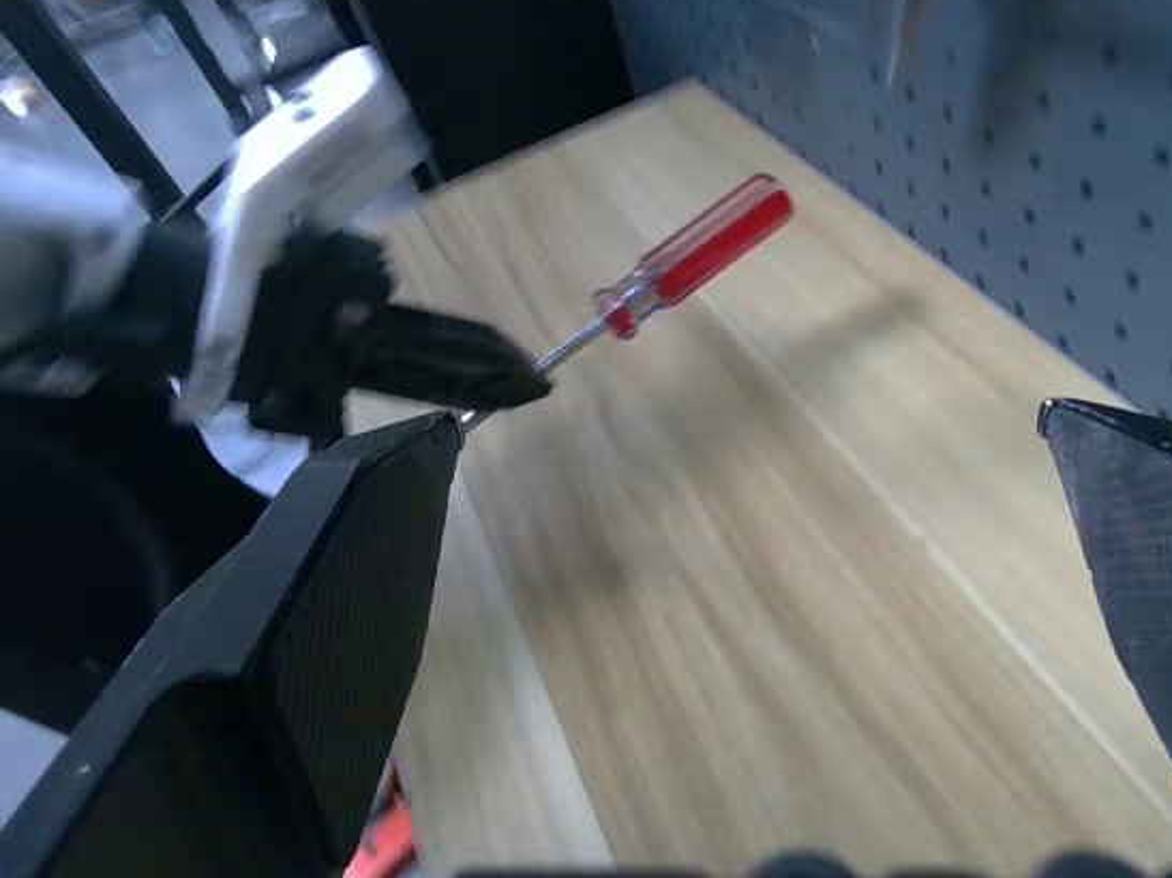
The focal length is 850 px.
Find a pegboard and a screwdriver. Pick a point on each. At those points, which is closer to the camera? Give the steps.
Pegboard: at (1121, 133), depth ~ 26.9 cm
Screwdriver: at (688, 258), depth ~ 32.7 cm
Compare the depths: 26.9 < 32.7
Closer: pegboard
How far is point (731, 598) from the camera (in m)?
0.298
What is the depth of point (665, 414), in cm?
36.8
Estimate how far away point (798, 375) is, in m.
0.367
